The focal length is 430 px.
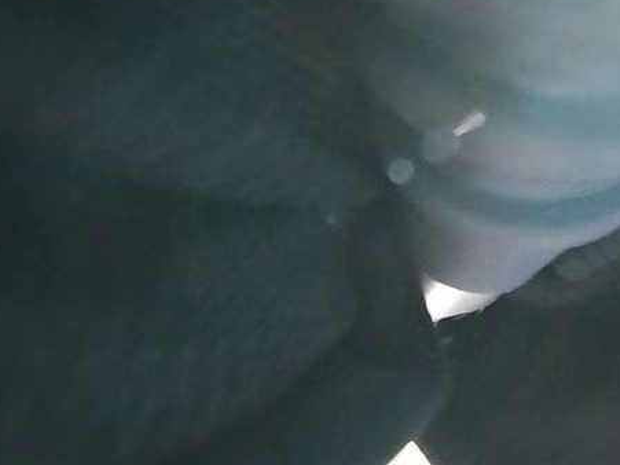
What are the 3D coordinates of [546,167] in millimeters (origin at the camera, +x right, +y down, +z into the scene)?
(35, -10, 67)

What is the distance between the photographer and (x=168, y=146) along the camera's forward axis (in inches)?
2.14

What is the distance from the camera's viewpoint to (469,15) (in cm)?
6.2

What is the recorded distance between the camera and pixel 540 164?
6.7cm

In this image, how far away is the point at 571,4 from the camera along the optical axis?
0.182 ft

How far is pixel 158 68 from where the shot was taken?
0.196 ft

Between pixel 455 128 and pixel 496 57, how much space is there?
0.01m

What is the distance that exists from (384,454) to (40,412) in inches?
1.59

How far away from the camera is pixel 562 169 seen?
66 millimetres

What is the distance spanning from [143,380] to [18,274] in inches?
0.72

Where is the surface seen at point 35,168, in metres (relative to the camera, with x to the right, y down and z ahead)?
(-0.032, -0.007, 0.049)

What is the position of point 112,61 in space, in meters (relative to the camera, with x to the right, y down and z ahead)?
(-0.025, -0.022, 0.054)

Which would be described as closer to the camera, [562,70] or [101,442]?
[101,442]

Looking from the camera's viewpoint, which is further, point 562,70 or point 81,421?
point 562,70

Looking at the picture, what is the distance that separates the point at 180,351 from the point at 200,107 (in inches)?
1.33

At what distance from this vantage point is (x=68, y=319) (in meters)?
0.04

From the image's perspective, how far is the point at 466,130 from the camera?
67 mm

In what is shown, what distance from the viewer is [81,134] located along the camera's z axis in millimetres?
51
